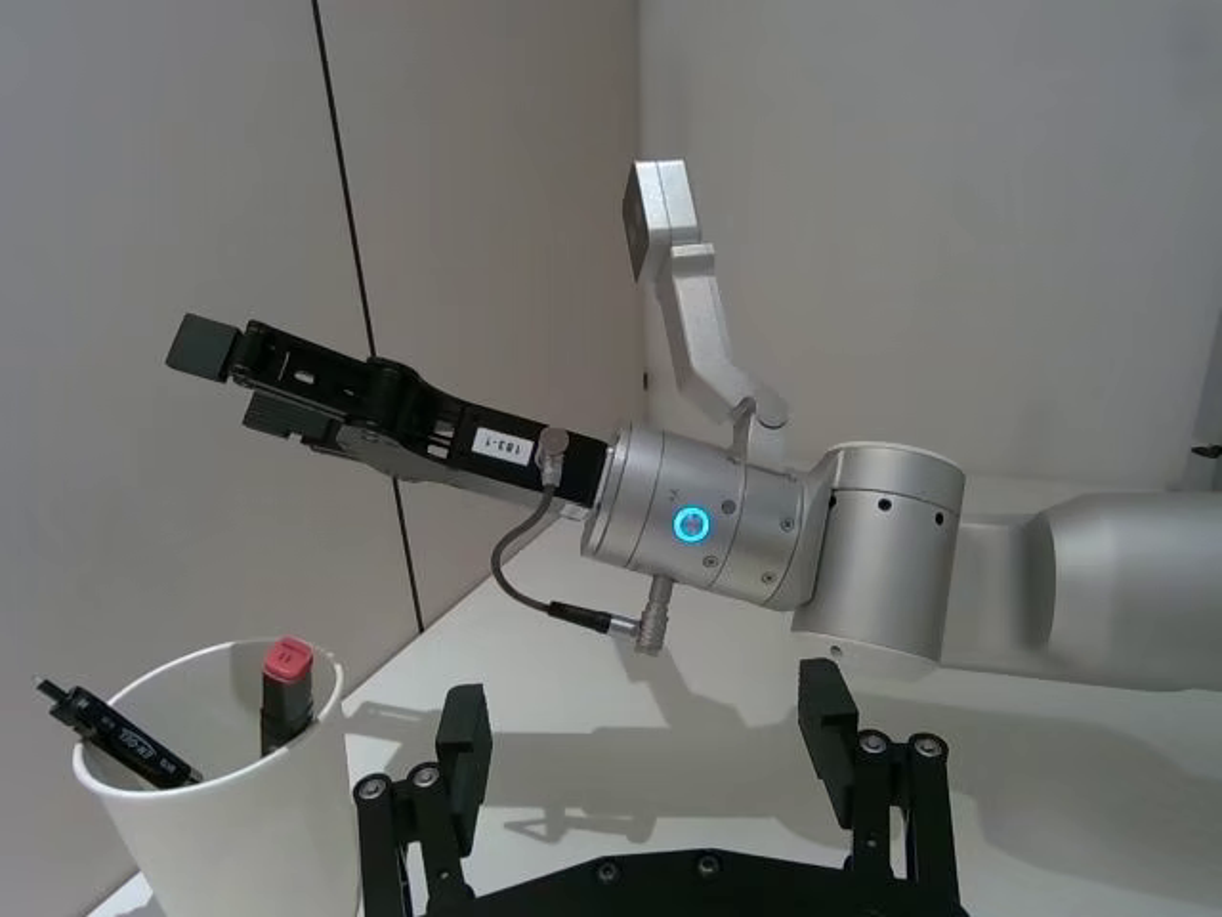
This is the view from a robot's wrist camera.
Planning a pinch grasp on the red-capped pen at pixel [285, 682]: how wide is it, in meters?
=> 0.015 m
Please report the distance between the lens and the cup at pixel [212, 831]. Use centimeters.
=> 24.2 cm
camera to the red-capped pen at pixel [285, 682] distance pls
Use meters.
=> 0.236 m
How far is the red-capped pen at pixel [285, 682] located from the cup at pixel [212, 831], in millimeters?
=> 57 mm
